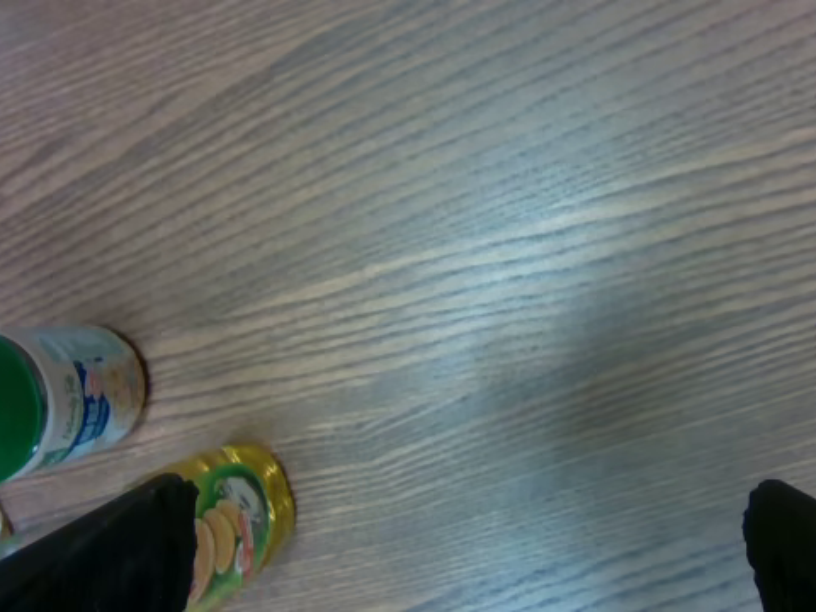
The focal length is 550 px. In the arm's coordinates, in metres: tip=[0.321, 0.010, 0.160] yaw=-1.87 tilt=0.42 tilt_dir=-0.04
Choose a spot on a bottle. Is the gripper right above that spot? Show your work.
Bottle: pixel (43, 385)
Going straight down, the gripper lands at: (524, 369)
Offset right in the image ≈ -0.199 m
Offset up in the image ≈ -0.004 m
Image right, in the arm's axes = (cos(yaw), sin(yaw)) = (cos(-1.87), sin(-1.87)) = (-0.295, -0.956)
Image up, in the arm's axes = (-sin(yaw), cos(yaw)) = (0.956, -0.295)
Move = offset right * image right + offset up * image up = -0.199 * (-0.295, -0.956) + (-0.004) * (0.956, -0.295) = (0.055, 0.191) m
Goal = tip + move = (0.321, 0.010) + (0.055, 0.191) = (0.376, 0.201) m
Distance to move = sqrt(0.055^2 + 0.191^2) = 0.199 m
Lined up (within 0.02 m)? 0.199 >= 0.02, so no
